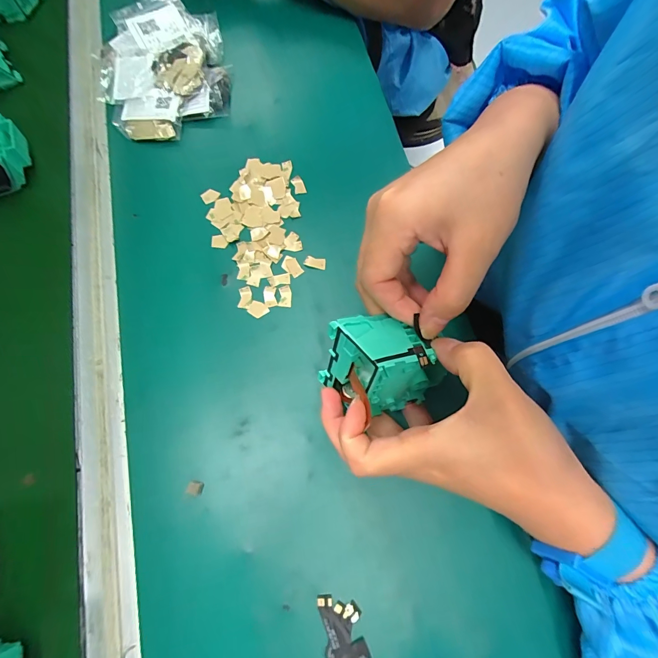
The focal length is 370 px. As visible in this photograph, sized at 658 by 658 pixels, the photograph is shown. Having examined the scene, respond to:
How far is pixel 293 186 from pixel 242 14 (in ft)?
0.870

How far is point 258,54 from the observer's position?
44.5cm

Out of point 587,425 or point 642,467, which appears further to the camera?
point 587,425

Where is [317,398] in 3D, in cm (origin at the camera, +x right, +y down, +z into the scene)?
(-1.0, 5.7, 30.2)

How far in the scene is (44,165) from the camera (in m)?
0.400

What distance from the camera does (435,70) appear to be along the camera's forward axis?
607 mm

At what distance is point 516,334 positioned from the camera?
242mm

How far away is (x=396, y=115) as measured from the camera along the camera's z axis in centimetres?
61.6

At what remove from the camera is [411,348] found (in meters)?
0.221

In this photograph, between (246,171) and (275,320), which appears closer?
(275,320)

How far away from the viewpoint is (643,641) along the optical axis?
198 mm

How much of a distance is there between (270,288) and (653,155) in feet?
0.876

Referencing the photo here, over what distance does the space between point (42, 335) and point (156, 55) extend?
38.9cm

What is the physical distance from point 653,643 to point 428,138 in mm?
822

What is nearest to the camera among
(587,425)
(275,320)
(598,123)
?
(598,123)

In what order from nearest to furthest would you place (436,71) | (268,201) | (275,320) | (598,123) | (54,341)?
(598,123), (275,320), (268,201), (54,341), (436,71)

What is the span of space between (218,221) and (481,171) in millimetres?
252

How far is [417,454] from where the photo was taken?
203 mm

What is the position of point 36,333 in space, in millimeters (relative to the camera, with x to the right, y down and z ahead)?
(-404, 6, 510)

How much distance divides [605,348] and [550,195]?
0.304ft

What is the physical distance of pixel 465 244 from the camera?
0.196 metres

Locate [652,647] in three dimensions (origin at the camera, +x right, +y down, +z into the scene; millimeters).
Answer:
(171, 168, 195)

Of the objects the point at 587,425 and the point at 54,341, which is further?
the point at 54,341
